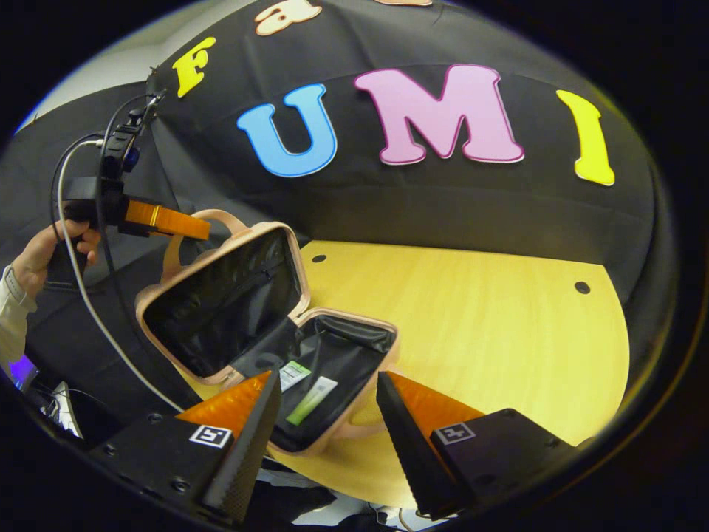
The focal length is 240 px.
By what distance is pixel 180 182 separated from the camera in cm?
68.6

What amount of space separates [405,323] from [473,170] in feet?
1.466

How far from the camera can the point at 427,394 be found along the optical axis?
10.4 centimetres

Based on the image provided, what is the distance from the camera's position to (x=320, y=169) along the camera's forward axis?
2.129 feet

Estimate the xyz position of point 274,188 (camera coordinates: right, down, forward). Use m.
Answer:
(-0.278, -0.320, 0.766)

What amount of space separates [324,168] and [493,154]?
0.478 metres

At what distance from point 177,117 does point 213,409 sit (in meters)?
1.021

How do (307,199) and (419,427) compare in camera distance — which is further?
(307,199)

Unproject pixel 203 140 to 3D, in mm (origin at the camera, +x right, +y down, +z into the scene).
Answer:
(-555, -563, 646)

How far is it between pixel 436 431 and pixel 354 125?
2.156ft

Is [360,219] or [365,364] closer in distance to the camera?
[365,364]

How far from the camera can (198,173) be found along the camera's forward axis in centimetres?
71.5

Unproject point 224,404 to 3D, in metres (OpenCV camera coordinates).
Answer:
(-0.060, 0.077, 0.083)

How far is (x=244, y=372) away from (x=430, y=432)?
0.403 meters

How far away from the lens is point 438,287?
1.883 ft

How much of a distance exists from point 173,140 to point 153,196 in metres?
0.273

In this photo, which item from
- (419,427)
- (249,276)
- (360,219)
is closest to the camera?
(419,427)

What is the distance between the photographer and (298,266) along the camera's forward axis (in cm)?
48.4

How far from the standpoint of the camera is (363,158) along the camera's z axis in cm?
57.9

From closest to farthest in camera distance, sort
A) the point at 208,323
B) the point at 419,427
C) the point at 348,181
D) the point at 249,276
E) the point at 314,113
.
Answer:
the point at 419,427 < the point at 208,323 < the point at 249,276 < the point at 314,113 < the point at 348,181

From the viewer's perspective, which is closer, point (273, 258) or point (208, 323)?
point (208, 323)

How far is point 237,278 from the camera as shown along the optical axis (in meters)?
0.376

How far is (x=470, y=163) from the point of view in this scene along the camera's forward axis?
1.555 ft
